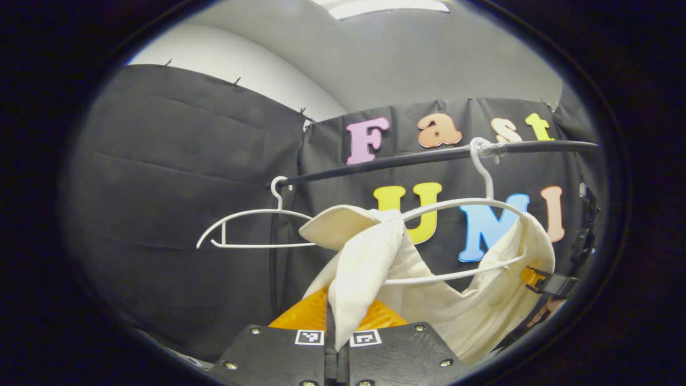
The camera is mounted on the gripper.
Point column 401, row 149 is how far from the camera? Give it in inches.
Around 36.9 inches.
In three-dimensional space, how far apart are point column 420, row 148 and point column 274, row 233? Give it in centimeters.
roughly 83.7 centimeters
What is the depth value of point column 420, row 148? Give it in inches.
The camera is 34.6 inches from point column 420, row 148.
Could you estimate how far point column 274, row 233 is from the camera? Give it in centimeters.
The depth is 46.4 centimeters.
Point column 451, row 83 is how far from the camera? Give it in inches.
Close to 66.7 inches.
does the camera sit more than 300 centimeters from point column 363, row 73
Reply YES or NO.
NO
